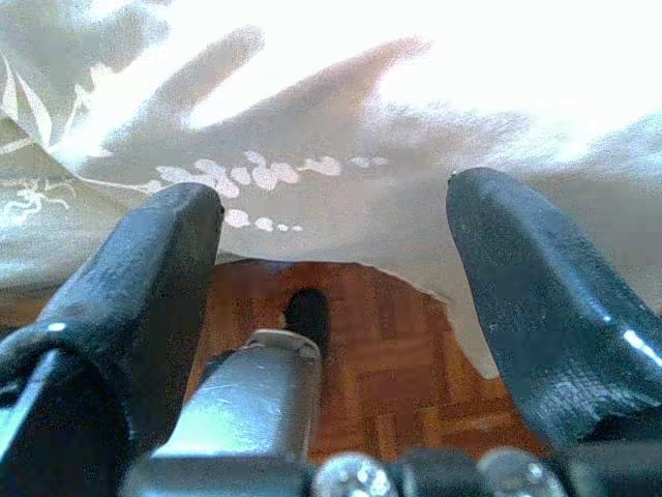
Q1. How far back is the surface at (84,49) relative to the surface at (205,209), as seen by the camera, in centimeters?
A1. 5.3

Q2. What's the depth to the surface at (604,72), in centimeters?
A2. 11.3

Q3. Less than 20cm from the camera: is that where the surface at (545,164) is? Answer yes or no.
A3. yes

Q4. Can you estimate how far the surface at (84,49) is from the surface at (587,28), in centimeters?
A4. 15.5

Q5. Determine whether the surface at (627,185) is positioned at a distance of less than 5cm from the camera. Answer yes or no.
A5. no

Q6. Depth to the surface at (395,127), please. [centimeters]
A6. 12.7

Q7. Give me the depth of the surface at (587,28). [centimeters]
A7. 11.0

